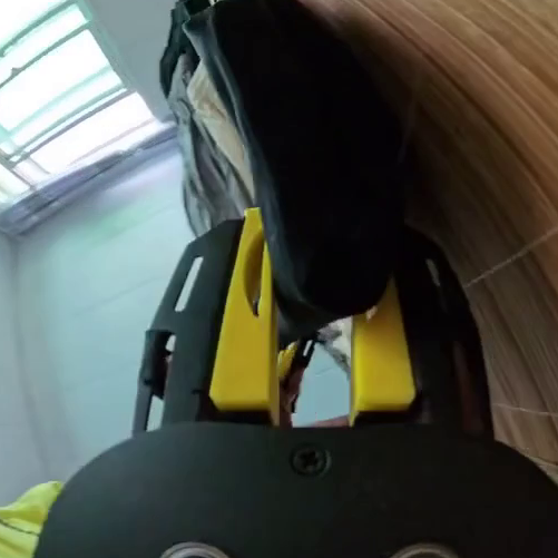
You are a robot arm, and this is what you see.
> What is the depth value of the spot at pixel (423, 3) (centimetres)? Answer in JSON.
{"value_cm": 5.6}
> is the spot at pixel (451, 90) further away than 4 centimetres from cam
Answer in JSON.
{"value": true}
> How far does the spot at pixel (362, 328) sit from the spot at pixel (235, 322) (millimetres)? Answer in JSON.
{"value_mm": 32}
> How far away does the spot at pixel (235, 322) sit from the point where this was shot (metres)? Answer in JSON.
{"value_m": 0.080}
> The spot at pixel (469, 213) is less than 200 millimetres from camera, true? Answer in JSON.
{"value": true}
